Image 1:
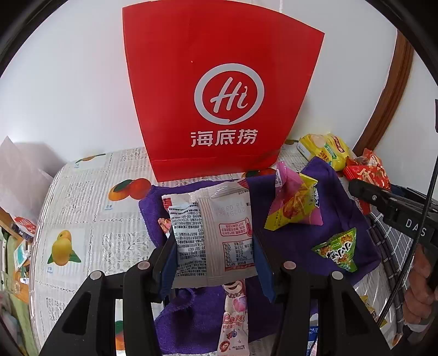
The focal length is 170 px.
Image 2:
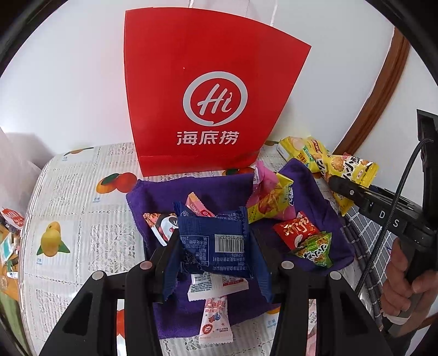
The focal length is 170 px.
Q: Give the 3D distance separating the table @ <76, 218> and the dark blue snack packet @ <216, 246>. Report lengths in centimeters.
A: 25.5 centimeters
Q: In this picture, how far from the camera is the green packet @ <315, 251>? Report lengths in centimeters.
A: 22.0 centimeters
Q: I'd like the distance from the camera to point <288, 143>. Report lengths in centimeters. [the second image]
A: 37.7 centimeters
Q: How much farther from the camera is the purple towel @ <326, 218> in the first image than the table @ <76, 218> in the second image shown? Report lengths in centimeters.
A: 4.6 centimeters
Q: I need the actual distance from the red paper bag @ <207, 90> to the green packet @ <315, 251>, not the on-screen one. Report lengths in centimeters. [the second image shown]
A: 27.4 centimeters
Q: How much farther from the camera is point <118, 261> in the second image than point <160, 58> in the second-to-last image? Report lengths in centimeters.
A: 7.0 centimeters
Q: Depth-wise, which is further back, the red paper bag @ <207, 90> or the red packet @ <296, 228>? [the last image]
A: the red packet
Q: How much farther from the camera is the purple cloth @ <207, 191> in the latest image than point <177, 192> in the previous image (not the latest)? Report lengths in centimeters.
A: 4.6 centimeters
